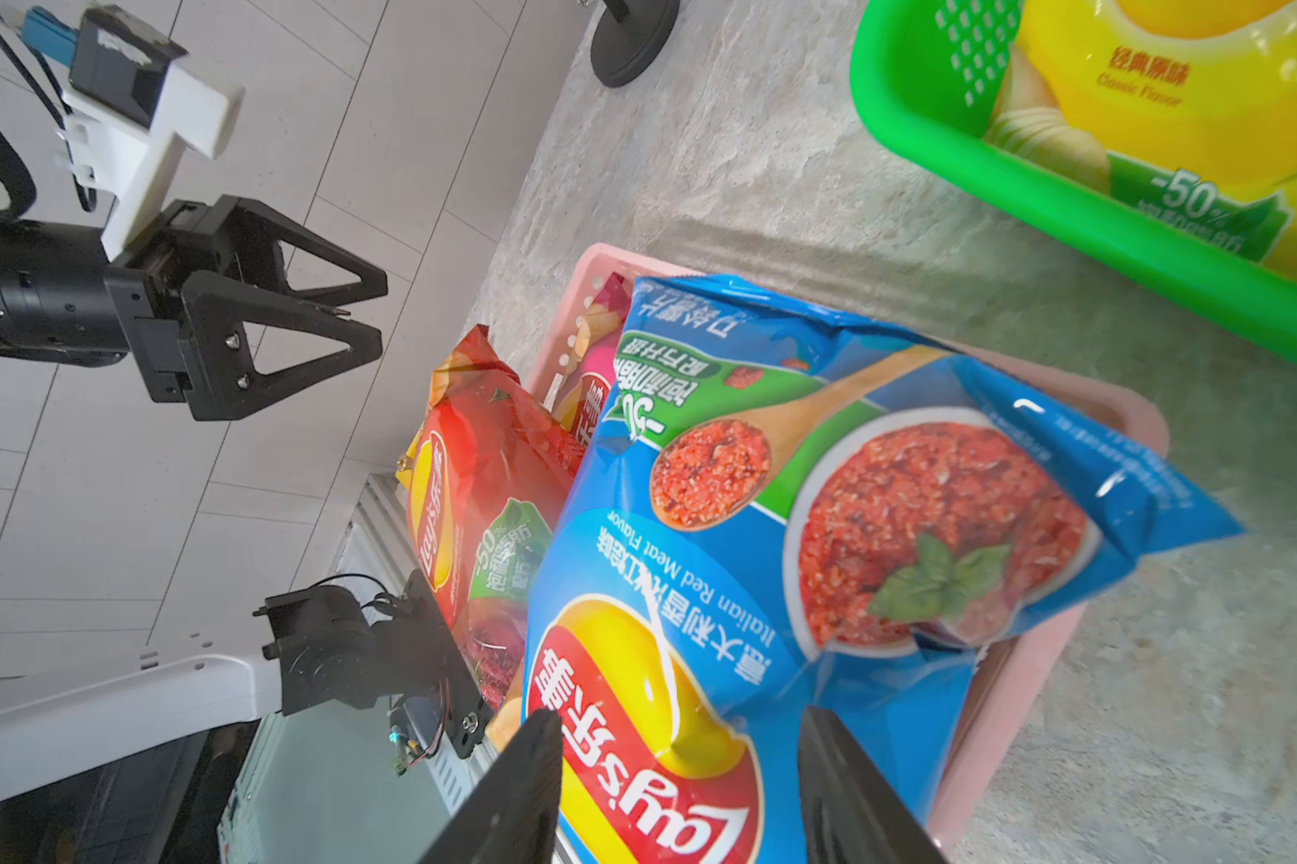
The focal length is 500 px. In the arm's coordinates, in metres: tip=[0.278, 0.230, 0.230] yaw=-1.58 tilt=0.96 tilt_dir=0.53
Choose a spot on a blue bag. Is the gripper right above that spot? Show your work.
Blue bag: pixel (875, 513)
Where the gripper would land: (731, 714)
Gap right in the picture ≈ 0.031 m
Gap up in the picture ≈ 0.040 m
Picture right, in the arm's axes = (cos(yaw), sin(yaw)) = (cos(-1.58), sin(-1.58)) = (-0.009, -1.000)
Picture up, in the arm's axes = (-sin(yaw), cos(yaw)) = (1.000, -0.009)
Move = gap right · picture right + gap up · picture up = 0.031 · (-0.009, -1.000) + 0.040 · (1.000, -0.009) = (0.040, -0.031) m
Target = tip + move = (0.278, 0.230) + (0.040, -0.031) = (0.318, 0.199) m
Length of the move = √(0.040² + (-0.031)²) = 0.051 m
Lined up (within 0.02 m)? 0.051 ≥ 0.02, so no
